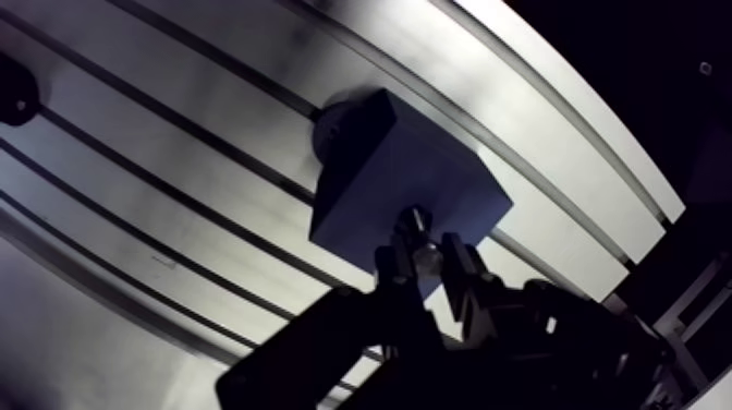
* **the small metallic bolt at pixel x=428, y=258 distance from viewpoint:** 0.173 m
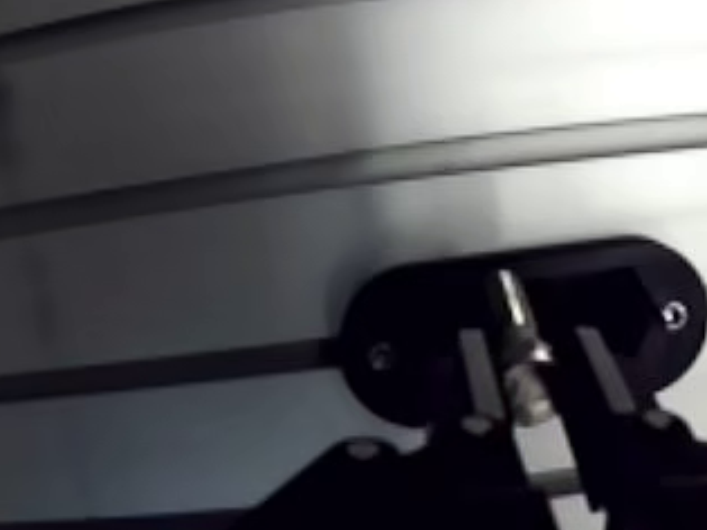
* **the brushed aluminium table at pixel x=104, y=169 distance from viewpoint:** 0.234 m
